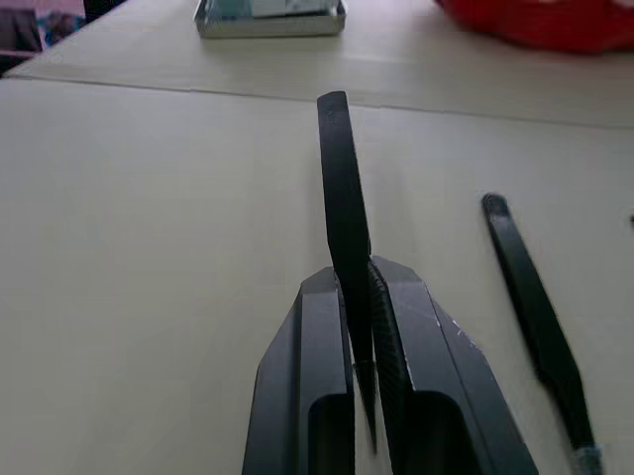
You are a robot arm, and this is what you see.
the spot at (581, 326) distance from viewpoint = 0.125 m
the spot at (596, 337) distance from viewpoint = 0.122 m
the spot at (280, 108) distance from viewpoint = 0.213 m
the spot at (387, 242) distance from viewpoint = 0.145 m
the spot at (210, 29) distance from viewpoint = 0.279 m
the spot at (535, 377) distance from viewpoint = 0.113 m
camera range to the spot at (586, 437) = 0.101 m
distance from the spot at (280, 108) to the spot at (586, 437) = 0.190 m
